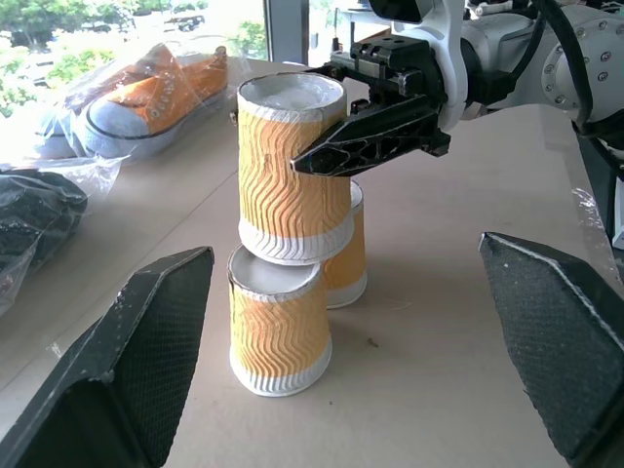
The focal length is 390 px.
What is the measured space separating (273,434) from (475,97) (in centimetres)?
22.9

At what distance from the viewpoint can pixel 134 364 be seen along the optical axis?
61mm

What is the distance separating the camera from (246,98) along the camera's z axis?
17.5cm

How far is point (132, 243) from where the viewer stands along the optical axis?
1.157 ft

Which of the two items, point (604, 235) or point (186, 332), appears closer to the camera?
point (186, 332)

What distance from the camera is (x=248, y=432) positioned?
0.22 metres

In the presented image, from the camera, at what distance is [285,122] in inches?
6.67

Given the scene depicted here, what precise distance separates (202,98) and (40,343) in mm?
374

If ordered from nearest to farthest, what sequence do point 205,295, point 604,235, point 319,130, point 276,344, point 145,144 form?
point 205,295, point 319,130, point 276,344, point 604,235, point 145,144

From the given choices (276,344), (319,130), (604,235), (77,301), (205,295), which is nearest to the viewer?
(205,295)

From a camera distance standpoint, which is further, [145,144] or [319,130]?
[145,144]

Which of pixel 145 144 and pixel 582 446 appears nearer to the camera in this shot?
pixel 582 446

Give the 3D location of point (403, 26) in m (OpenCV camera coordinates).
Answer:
(0.053, -0.122, 0.223)

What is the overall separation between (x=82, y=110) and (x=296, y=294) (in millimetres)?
386

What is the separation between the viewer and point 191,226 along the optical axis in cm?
37.3

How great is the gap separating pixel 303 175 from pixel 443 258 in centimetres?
20.0

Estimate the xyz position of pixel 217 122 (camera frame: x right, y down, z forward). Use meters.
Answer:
(-0.135, -0.163, 0.550)

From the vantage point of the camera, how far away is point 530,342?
0.257 ft

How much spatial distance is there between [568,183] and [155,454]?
0.49 m

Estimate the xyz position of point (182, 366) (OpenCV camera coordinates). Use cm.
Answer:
(-2.6, 2.6, 7.7)

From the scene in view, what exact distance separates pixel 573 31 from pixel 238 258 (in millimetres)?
226

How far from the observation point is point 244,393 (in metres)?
0.24

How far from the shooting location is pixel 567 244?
35.3 centimetres
